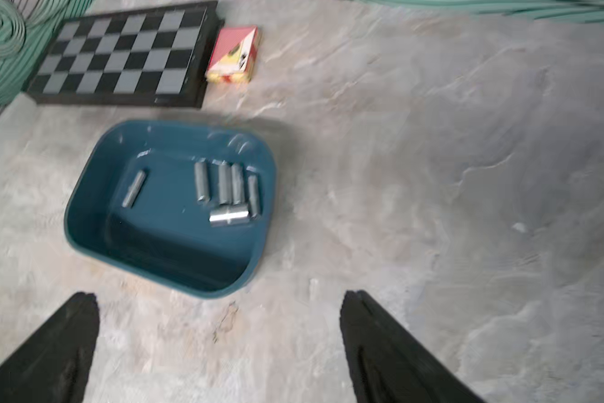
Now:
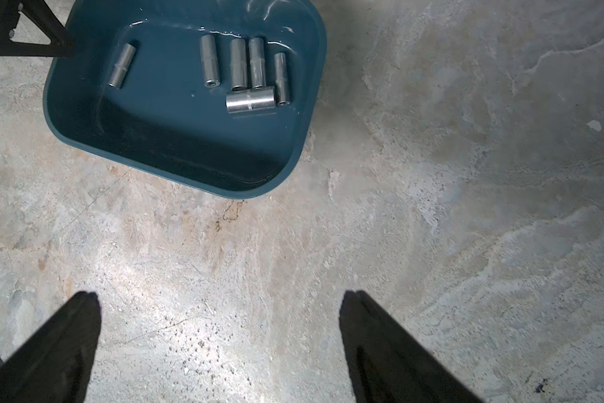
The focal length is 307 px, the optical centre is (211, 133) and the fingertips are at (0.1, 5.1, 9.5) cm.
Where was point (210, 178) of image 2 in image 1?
[195, 283]
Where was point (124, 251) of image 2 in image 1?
[129, 369]
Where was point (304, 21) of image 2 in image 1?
[264, 152]
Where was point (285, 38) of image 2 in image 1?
[256, 164]
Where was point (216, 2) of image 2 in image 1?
[208, 139]
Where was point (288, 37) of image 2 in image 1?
[257, 163]
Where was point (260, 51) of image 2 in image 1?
[239, 174]
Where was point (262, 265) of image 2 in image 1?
[256, 376]
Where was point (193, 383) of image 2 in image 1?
out of view
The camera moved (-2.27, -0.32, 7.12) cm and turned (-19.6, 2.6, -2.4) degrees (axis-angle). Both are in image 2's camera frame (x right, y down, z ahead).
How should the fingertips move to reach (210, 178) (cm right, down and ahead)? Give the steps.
Same point in image 1: (195, 283)
Lens distortion: small, but non-square pixels can throw off triangulation
Depth by eye: about 28.0 cm
Right of the camera: about -0.1 cm
Down from the camera: about 3.8 cm
Offset = (right, down, depth) - fingertips = (-0.1, 3.8, 28.0) - (0.1, 5.1, 9.5) = (-0.2, -1.3, 18.5) cm
Between the fingers? no
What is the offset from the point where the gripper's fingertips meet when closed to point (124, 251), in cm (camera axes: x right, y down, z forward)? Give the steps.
Same point in image 1: (129, 369)
Lens distortion: small, but non-square pixels can throw off triangulation
Depth by eye: about 30.3 cm
Right of the camera: about -8.6 cm
Down from the camera: about 10.9 cm
Offset = (right, down, depth) - fingertips = (-8.6, 10.9, 30.3) - (0.1, 5.1, 9.5) = (-8.7, 5.8, 20.8) cm
Between the fingers? no
